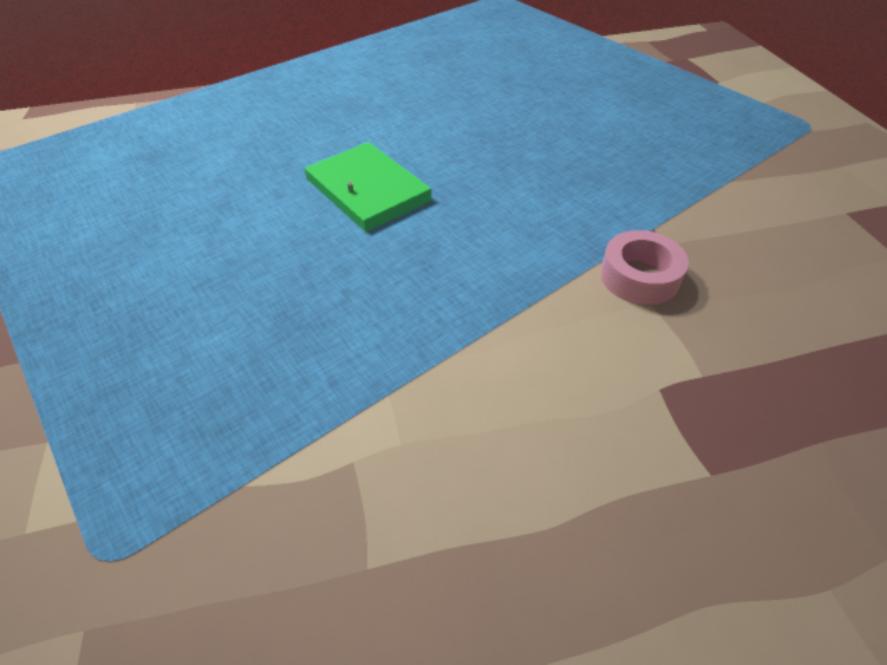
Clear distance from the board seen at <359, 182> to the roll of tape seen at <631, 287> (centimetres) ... 14
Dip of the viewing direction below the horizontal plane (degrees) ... 49
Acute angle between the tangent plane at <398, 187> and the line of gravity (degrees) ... 90
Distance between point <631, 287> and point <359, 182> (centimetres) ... 22
